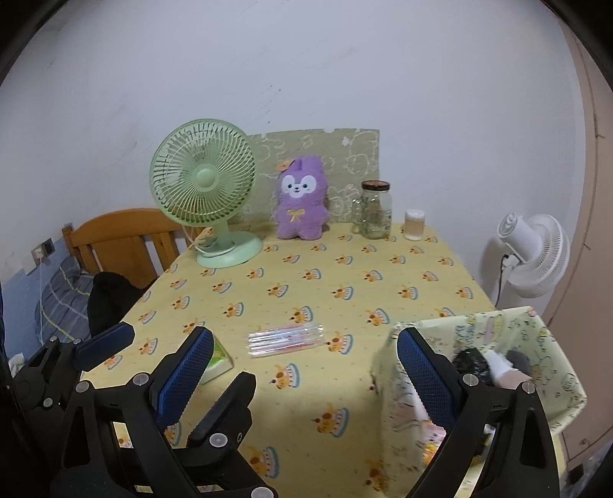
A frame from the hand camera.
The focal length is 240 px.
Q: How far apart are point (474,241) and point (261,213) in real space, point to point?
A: My estimate is 29.4 inches.
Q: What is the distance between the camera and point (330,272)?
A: Its depth is about 18.7 inches.
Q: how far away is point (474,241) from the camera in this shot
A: It's roughly 27.0 inches from the lens.
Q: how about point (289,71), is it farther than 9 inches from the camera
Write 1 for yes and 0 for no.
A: 1
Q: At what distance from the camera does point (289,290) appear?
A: Point (289,290) sits about 17.0 inches away.
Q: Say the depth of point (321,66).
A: Somewhere near 18.8 inches.
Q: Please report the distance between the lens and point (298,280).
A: About 18.0 inches from the camera.
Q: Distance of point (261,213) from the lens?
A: Approximately 28.1 inches.
